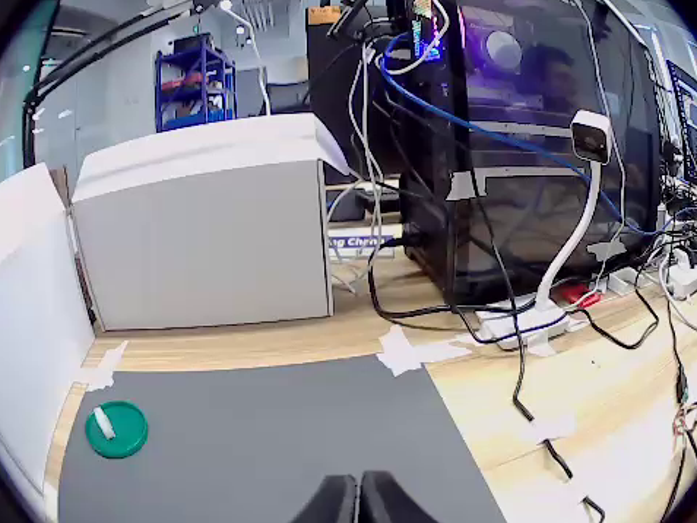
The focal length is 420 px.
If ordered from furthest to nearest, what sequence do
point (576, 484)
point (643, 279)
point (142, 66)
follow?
point (142, 66) → point (643, 279) → point (576, 484)

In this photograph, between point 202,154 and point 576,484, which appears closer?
point 576,484

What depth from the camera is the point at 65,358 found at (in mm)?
355

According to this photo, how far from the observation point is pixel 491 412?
32.2 centimetres

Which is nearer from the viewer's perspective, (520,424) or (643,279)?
(520,424)

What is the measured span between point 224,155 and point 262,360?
23.0cm

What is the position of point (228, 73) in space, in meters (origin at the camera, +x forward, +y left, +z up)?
(4.360, 1.477, 2.298)

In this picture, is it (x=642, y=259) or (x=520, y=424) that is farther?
(x=642, y=259)

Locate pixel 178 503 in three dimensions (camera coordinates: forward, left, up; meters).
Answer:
(0.229, 0.134, -0.191)

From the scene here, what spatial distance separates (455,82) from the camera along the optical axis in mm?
387

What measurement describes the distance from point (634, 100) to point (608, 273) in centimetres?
30.5

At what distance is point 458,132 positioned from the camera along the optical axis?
16.29 inches

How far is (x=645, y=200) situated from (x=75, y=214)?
877 mm

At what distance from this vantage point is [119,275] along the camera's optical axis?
1.482 ft

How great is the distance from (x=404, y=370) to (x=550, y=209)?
27.9 centimetres

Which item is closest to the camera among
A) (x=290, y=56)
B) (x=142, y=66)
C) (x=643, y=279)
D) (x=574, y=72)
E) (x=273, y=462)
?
(x=273, y=462)

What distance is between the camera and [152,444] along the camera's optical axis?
0.958 ft

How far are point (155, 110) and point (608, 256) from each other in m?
4.390

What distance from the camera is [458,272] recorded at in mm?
478

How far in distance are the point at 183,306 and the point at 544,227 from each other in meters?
0.472

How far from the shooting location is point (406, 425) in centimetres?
32.3

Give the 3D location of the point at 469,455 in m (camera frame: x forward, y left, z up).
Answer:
(0.279, -0.095, -0.154)

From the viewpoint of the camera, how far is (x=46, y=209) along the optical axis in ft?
1.128
